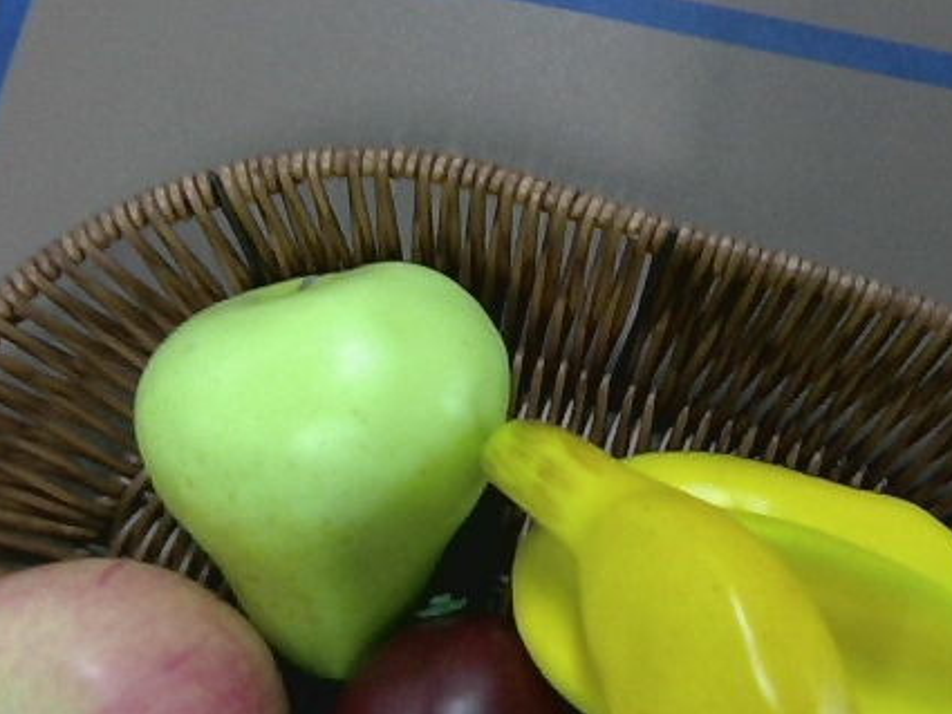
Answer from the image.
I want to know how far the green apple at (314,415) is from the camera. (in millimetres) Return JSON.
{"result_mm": 191}
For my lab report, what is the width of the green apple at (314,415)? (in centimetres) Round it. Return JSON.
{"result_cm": 7}
